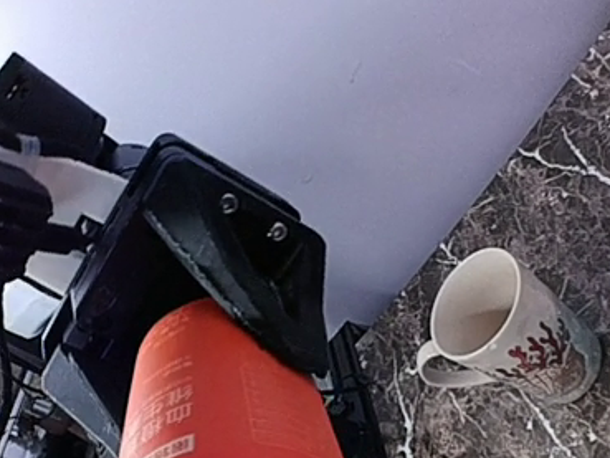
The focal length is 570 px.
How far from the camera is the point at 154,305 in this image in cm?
19.3

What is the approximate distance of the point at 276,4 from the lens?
2.040ft

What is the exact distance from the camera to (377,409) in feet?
2.214

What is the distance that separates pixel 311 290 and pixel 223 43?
0.523 metres

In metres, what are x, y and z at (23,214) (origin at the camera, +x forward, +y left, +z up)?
(0.157, 0.084, 0.006)

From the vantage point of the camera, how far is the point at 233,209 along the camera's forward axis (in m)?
0.181

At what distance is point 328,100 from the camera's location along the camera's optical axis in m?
0.682

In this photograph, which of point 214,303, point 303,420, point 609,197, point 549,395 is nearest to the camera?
point 303,420

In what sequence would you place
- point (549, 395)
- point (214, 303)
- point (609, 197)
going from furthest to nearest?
point (609, 197)
point (549, 395)
point (214, 303)

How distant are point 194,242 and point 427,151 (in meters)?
0.605

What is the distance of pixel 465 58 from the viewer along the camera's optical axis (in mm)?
674

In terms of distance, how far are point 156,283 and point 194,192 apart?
4.2 centimetres

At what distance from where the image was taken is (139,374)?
135 millimetres

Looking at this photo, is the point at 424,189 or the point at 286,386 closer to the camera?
the point at 286,386

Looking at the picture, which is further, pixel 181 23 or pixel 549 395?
pixel 181 23

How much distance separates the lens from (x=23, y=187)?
6.05 inches

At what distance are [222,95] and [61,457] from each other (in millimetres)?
3408

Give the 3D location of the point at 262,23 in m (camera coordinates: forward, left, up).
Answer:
(0.631, 0.046, 0.239)

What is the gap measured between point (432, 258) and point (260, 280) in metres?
0.610

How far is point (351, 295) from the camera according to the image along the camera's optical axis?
812 millimetres

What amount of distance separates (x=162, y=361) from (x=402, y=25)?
1.990 ft

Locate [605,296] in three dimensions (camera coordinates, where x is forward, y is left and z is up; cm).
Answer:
(46.6, -27.5, -5.5)

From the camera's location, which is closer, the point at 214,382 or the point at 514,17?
the point at 214,382
